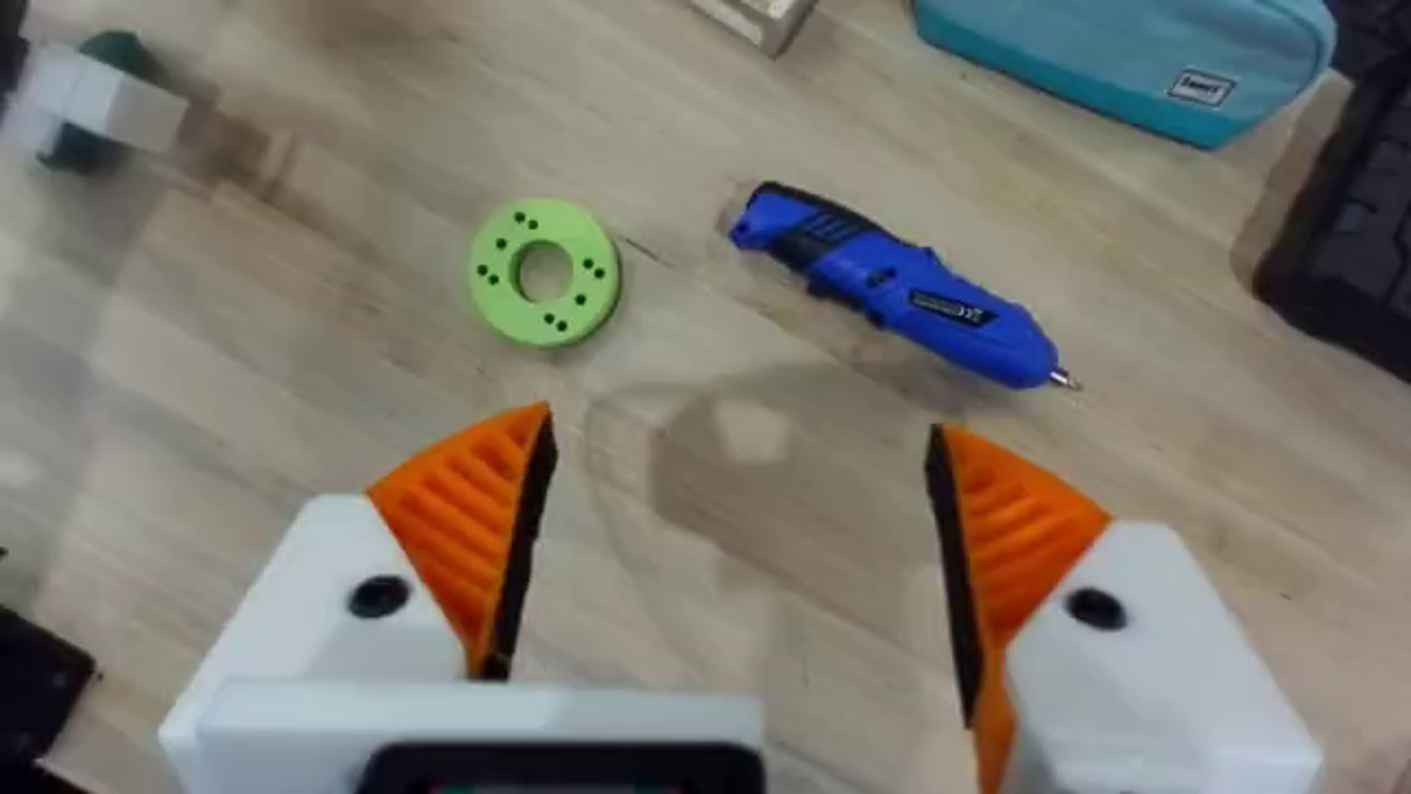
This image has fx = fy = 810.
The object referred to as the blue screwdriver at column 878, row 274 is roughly 203 millimeters long.
